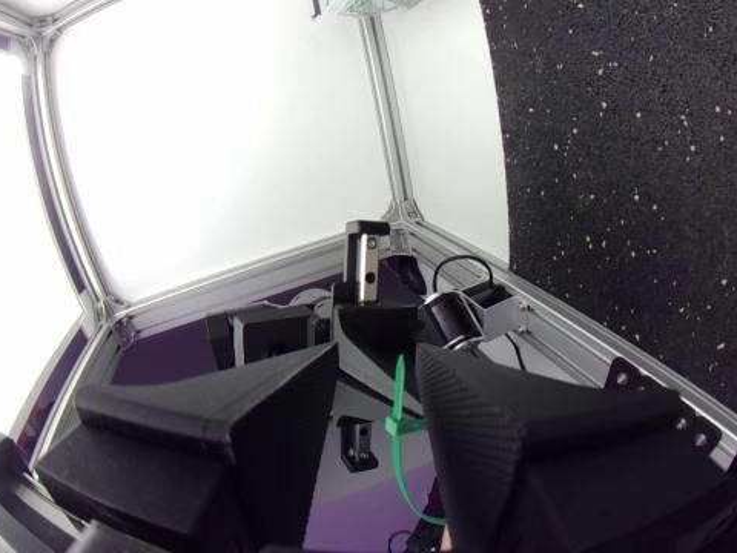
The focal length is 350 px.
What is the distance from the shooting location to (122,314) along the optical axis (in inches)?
25.19

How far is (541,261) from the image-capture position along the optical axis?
41.5 centimetres

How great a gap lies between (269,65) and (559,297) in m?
0.68

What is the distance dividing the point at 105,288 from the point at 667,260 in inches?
37.99

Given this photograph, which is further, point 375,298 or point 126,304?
point 126,304

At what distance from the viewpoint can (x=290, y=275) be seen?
74.9 cm

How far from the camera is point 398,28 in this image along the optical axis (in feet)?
1.79

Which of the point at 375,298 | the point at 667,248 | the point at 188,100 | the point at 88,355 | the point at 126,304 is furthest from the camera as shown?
the point at 126,304

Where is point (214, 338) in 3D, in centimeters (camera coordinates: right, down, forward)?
(-11.6, 4.8, 24.2)

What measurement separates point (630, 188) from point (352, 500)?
138.8 cm

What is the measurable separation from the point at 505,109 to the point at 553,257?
19.4cm

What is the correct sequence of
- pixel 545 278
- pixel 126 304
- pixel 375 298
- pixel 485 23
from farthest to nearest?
pixel 126 304 → pixel 545 278 → pixel 485 23 → pixel 375 298

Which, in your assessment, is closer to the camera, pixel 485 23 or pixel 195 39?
pixel 485 23

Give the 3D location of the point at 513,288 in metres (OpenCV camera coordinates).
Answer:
(0.201, 0.017, 0.456)

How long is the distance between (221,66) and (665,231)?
2.533 feet

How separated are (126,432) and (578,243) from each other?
0.41 metres

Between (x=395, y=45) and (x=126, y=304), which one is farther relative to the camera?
(x=126, y=304)

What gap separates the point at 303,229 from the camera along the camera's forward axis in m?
0.77

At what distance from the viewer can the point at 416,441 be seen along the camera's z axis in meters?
1.41

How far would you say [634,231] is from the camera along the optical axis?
0.26m

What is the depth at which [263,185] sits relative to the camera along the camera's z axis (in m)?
0.70

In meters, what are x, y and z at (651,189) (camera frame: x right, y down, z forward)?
(0.248, -0.073, 0.225)

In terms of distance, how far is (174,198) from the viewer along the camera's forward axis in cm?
64.8
